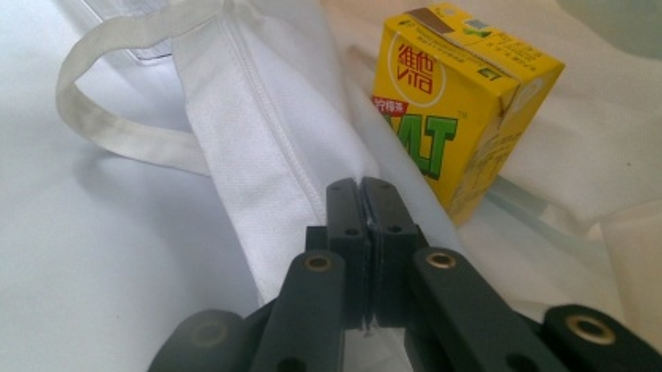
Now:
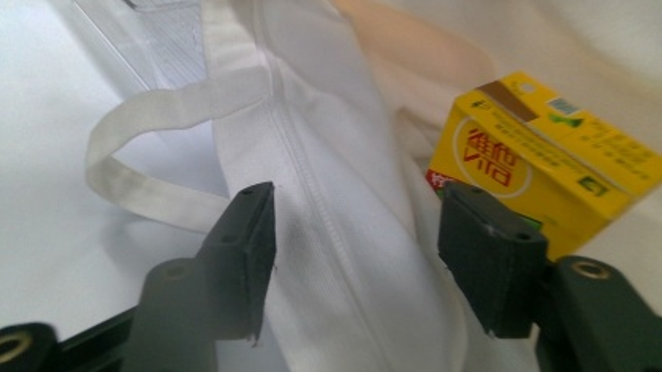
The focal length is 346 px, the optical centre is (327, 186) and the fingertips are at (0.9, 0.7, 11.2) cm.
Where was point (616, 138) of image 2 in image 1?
[516, 44]
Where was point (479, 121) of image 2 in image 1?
[403, 34]
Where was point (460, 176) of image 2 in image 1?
[396, 96]
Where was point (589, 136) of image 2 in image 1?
[494, 43]
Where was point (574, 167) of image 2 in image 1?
[476, 62]
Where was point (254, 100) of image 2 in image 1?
[207, 17]
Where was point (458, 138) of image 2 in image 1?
[391, 57]
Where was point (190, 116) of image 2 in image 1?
[151, 36]
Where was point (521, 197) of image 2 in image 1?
[441, 100]
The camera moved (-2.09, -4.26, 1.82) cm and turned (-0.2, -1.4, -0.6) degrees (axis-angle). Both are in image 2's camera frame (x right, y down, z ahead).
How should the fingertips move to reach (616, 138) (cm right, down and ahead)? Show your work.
In image 1: (516, 44)
Lens distortion: small
Corrected for the turn = (516, 44) rotated by (0.2, 1.4, 0.6) degrees = (529, 43)
Disparity in y = 43 - 138 = -95 px
Pixels from centre = 43 - 186 = -143 px
Depth = (focal length × move down - pixels from centre × move ahead) / disparity = (346 × (-4.26) - (-143) × 1.82) / (-95) = (-1473.96 - (-260.26)) / (-95) = -1213.7 / (-95) = 12.8 cm
Right of the camera ≈ 10.9 cm
Down from the camera ≈ -1.8 cm
Offset = (right, down, depth) - fingertips = (10.9, -1.8, 12.8) - (0.9, 0.7, 11.2) = (10.0, -2.5, 1.6) cm
Is that point where the fingertips would close? no
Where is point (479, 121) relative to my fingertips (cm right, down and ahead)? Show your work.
In image 1: (403, 34)
Lens distortion: small
Corrected for the turn = (403, 34) rotated by (0.2, 1.4, 0.6) degrees = (414, 33)
Disparity in y = 33 - 121 = -88 px
Pixels from centre = 33 - 186 = -153 px
Depth = (focal length × move down - pixels from centre × move ahead) / disparity = (346 × (-4.26) - (-153) × 1.82) / (-88) = (-1473.96 - (-278.46)) / (-88) = -1195.5 / (-88) = 13.6 cm
Right of the camera = (x - centre x) × depth / focal length = (479 - 327) × 13.6 / 346 = 6.0 cm
Down from the camera = (y - centre y) × depth / focal length = (121 - 186) × 13.6 / 346 = -2.6 cm
Offset = (right, down, depth) - fingertips = (6.0, -2.6, 13.6) - (0.9, 0.7, 11.2) = (5.1, -3.3, 2.4) cm
Is that point where the fingertips would close? no
